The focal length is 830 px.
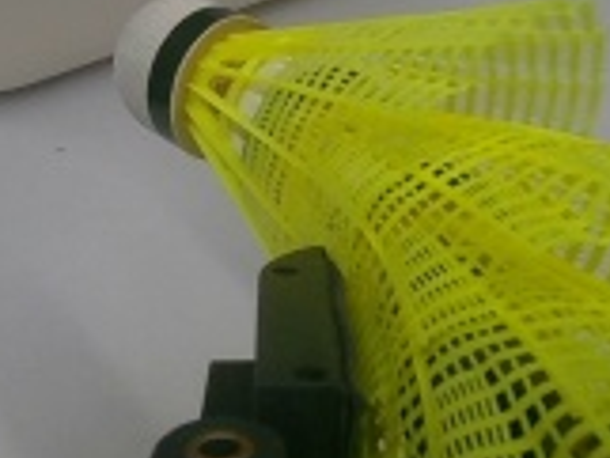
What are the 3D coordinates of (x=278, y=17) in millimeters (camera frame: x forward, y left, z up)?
(329, 11, 83)

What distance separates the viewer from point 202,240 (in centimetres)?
24.1

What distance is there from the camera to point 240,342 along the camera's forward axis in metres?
0.215

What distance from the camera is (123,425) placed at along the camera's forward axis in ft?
0.643

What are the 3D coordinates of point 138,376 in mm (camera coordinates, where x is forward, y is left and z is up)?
(207, 42, -37)

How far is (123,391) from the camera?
20.3 cm

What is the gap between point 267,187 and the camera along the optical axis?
0.444ft

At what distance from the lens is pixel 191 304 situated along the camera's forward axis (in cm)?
22.4

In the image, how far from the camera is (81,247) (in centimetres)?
23.7

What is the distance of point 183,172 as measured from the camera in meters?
0.262

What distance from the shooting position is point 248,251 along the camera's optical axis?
239 mm

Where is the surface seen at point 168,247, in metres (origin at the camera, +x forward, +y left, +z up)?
(0.238, 0.039, -0.006)

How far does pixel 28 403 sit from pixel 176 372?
37 mm
